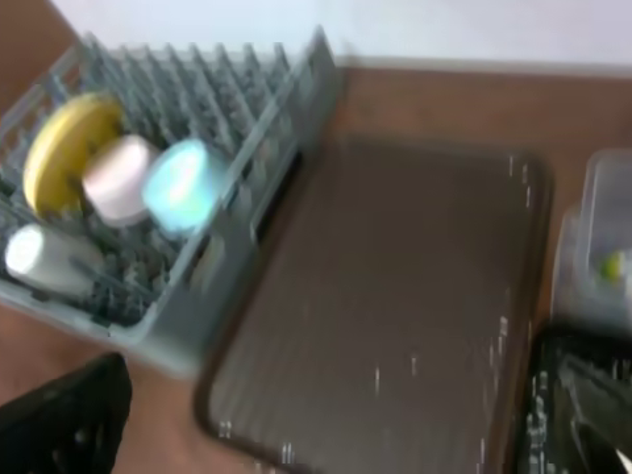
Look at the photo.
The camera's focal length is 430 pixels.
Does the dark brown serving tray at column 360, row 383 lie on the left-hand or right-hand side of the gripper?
right
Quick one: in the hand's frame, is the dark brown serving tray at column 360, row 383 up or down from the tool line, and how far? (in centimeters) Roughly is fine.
down: 23 cm
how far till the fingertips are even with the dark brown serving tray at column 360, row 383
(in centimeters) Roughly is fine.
24 cm
